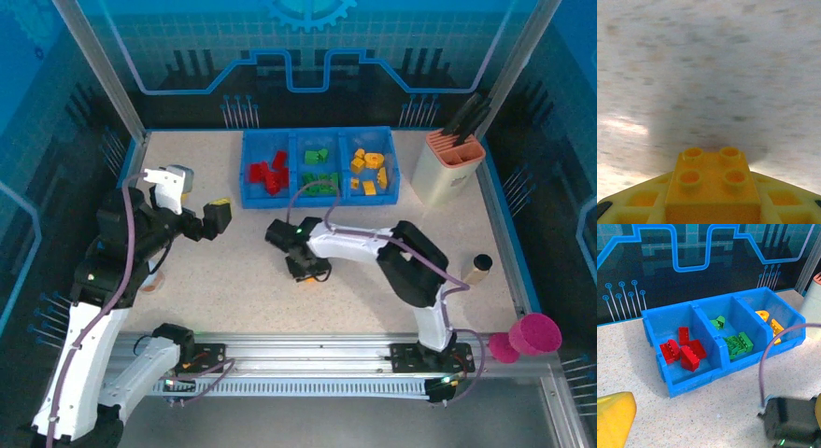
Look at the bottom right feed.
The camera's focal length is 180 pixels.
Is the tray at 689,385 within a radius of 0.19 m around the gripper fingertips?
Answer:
no
